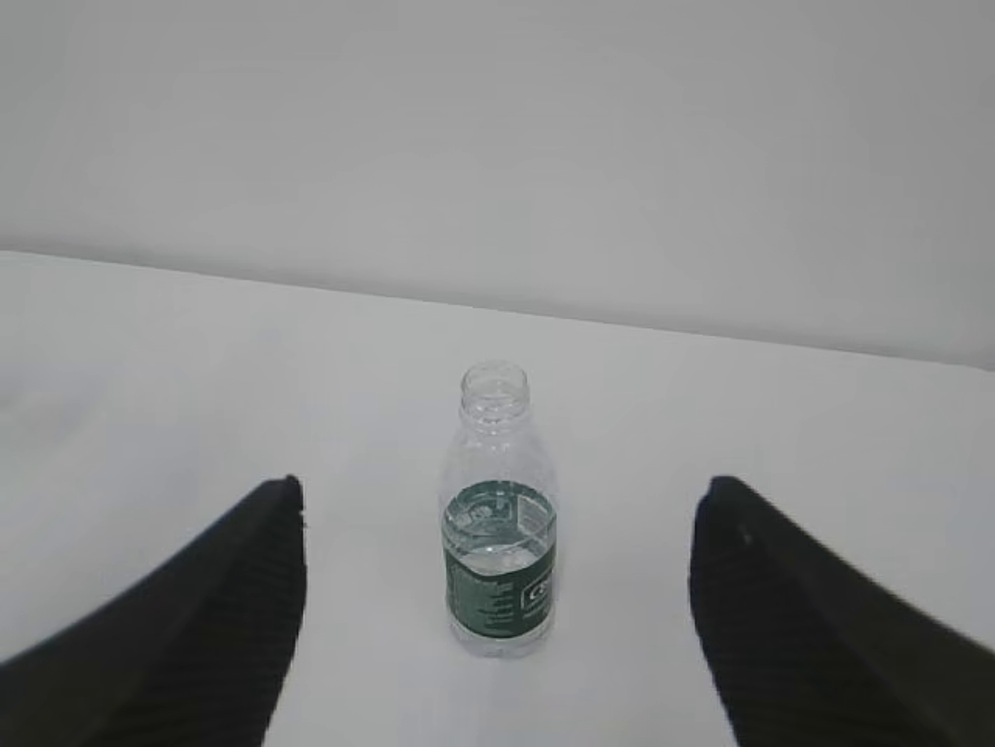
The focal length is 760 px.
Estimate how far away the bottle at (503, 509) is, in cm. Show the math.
Physical size ≈ 5.5 cm
Edge pixels: (440, 509), (555, 509)
Size in pixels = 555 - 440 = 115 px
Depth = focal length × physical size / size in pixels = 760 × 5.5 / 115 = 36.3 cm
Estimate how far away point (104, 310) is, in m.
0.671
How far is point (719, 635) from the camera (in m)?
0.105
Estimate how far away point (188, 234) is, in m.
0.711
